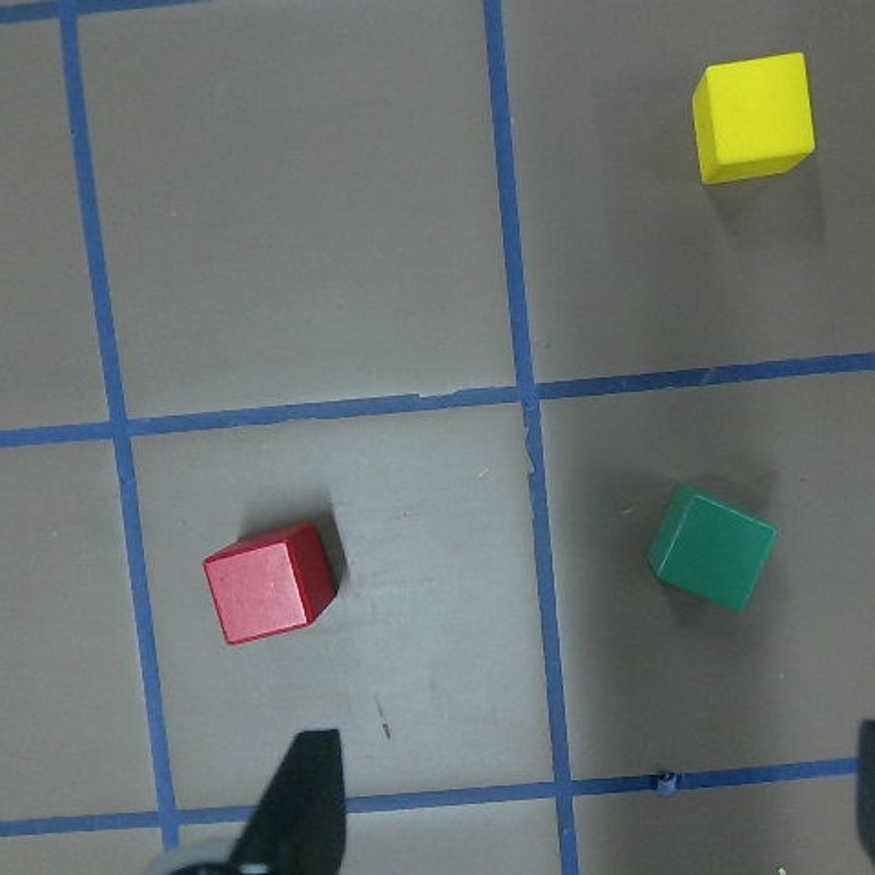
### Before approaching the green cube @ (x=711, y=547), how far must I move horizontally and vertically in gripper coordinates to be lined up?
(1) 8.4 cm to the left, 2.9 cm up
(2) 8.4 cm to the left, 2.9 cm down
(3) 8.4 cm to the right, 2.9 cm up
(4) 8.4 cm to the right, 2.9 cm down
4

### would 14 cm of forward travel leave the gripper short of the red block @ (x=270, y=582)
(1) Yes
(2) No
1

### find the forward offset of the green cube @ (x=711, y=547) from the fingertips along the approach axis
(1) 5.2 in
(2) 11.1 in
2

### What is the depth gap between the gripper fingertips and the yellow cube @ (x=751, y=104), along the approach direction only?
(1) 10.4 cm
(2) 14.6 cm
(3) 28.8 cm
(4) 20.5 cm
3

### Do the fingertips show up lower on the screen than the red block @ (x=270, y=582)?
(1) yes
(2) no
1

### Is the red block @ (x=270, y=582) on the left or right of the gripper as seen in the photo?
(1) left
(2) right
1

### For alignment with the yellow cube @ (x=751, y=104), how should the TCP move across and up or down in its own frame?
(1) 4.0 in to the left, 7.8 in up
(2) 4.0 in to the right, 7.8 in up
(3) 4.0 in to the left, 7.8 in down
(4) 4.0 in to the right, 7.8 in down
2

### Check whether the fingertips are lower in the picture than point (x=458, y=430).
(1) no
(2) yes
2

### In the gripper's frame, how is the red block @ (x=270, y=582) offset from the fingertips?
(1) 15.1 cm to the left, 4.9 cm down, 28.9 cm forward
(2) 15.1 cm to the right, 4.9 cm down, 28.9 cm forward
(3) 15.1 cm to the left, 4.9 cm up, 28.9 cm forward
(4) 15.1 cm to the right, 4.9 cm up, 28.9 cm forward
1

